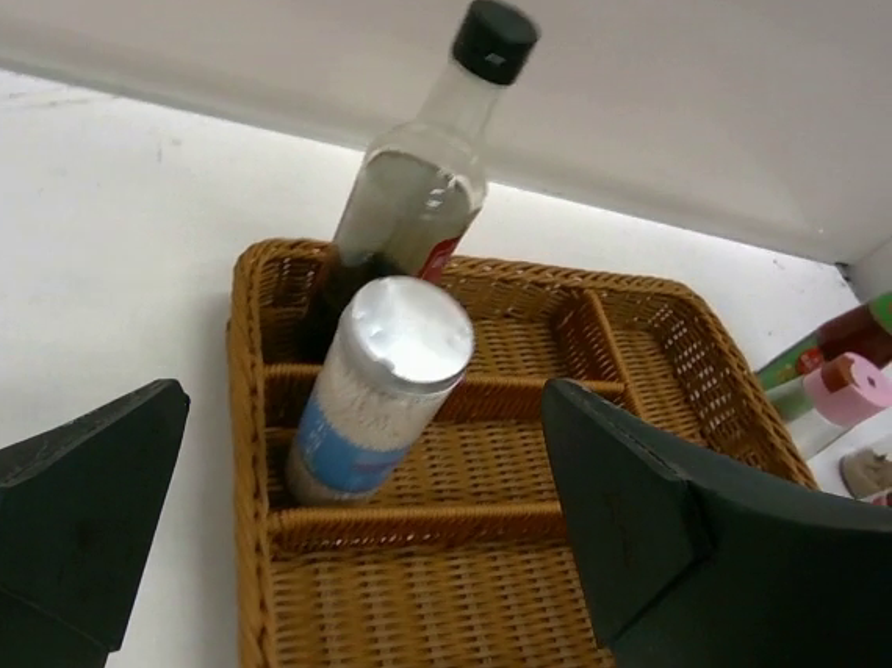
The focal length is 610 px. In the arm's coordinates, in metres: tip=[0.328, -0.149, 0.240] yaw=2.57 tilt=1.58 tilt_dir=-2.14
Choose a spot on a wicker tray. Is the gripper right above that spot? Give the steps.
Wicker tray: at (438, 584)
Spot straight below the gripper: (246, 591)
Error right in the image: about 0.116 m
Error up in the image: about 0.030 m
Image right, in the arm's axes = (cos(yaw), sin(yaw)) = (cos(2.57), sin(2.57)) = (-0.841, 0.541)
Image up, in the arm's axes = (-sin(yaw), cos(yaw)) = (-0.541, -0.841)
Move = error right * image right + error up * image up = 0.116 * (-0.841, 0.541) + 0.030 * (-0.541, -0.841) = (-0.114, 0.038) m
New position = tip + move = (0.328, -0.149) + (-0.114, 0.038) = (0.214, -0.111) m
Length of the move = sqrt((-0.114)^2 + 0.038^2) = 0.120 m
Lined up (within 0.02 m)? 0.120 >= 0.02, so no
